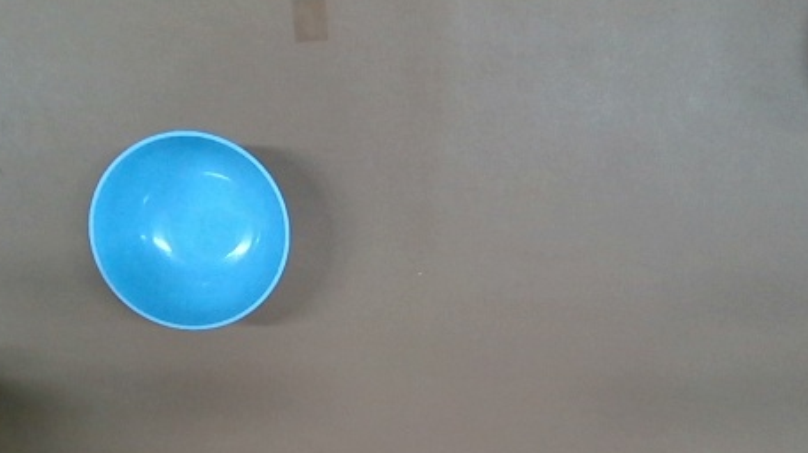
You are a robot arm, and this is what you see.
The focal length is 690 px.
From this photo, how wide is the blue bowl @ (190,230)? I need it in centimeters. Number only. 13.5
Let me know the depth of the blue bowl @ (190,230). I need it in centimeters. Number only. 50.8
